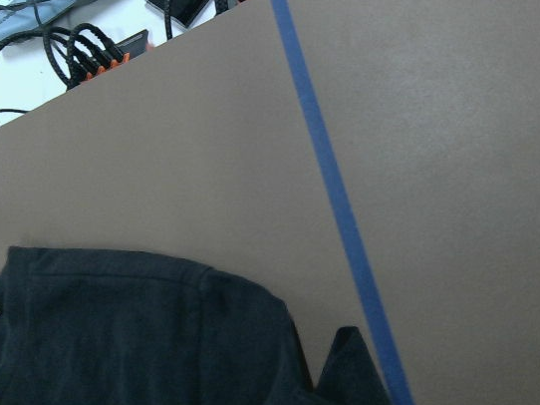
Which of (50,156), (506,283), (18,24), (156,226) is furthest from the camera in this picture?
(18,24)

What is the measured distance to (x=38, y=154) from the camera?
1.111ft

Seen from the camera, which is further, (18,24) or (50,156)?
(18,24)

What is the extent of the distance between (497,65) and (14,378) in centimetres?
33.3

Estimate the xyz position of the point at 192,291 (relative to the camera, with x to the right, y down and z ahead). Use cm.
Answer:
(-4.2, 4.9, 25.3)

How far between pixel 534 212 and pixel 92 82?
297 mm

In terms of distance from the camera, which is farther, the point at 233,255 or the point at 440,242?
the point at 233,255

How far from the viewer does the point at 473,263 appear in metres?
0.21

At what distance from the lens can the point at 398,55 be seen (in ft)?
0.84

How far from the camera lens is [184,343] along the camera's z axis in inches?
9.80

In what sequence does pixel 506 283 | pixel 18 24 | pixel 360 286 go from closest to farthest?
pixel 506 283 < pixel 360 286 < pixel 18 24

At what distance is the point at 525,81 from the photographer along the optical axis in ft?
0.74

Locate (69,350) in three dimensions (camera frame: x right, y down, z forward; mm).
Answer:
(-120, 89, 279)

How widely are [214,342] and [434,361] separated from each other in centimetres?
11.0

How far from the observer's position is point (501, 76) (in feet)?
0.76

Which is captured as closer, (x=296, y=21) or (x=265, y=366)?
(x=265, y=366)

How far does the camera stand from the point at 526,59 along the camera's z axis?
22.9 centimetres

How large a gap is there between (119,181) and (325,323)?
16.4cm

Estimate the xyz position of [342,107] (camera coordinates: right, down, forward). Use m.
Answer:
(0.041, -0.054, 0.259)

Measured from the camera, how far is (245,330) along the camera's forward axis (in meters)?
0.24

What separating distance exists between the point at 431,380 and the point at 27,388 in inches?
9.26

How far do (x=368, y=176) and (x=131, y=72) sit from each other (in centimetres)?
18.9

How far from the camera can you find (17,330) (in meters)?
0.29
